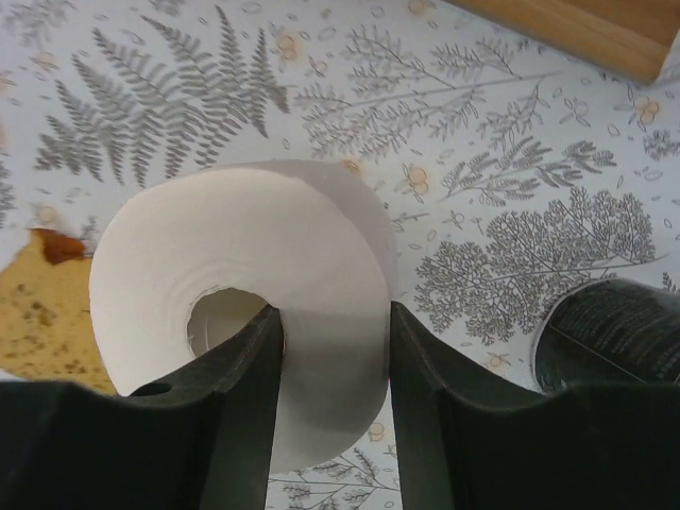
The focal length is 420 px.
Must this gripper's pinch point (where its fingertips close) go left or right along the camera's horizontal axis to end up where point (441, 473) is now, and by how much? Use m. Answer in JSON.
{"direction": "right", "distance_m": 0.018}

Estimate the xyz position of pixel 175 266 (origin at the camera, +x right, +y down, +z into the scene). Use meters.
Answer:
(-0.054, 0.002, 0.135)

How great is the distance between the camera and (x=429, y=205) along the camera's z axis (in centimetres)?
25.5

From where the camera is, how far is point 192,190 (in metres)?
0.13

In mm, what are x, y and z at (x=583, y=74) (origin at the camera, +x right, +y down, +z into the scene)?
(145, -110, 246)

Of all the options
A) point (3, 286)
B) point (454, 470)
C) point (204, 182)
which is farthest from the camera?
point (3, 286)

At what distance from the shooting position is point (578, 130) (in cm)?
25.0

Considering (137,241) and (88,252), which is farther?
(88,252)

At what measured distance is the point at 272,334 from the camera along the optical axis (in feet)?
0.38

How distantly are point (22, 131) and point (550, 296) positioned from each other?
33.8 centimetres

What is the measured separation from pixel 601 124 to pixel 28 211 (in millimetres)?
352

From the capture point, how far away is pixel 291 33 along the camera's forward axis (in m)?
0.24

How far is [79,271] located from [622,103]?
33.2 centimetres

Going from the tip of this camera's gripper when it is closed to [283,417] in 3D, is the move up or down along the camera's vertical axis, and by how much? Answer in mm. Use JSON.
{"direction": "down", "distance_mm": 36}

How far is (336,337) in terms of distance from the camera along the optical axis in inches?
5.42

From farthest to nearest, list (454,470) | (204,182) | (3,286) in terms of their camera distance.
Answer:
(3,286) → (204,182) → (454,470)

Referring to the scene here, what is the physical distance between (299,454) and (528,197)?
0.20 meters

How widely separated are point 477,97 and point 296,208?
0.17 m

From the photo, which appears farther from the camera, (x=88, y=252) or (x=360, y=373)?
(x=88, y=252)

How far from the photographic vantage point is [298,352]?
139 millimetres

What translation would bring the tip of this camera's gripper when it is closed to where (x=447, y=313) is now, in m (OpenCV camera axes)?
(0.070, 0.015, 0.116)

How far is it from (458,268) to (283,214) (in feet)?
0.53

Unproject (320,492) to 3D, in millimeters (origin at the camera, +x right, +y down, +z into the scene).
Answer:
(-14, 158, 282)

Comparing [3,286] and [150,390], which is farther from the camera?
[3,286]

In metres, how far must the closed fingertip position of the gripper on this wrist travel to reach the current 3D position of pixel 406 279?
0.12

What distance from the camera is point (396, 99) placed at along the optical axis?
246 mm

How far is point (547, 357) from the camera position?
0.826 ft
